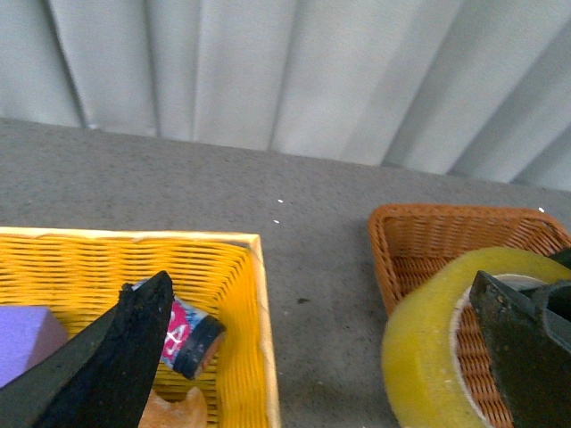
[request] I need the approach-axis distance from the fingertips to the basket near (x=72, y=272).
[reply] 0.158 meters
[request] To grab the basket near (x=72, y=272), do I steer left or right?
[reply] left
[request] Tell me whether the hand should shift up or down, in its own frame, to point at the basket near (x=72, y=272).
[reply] down
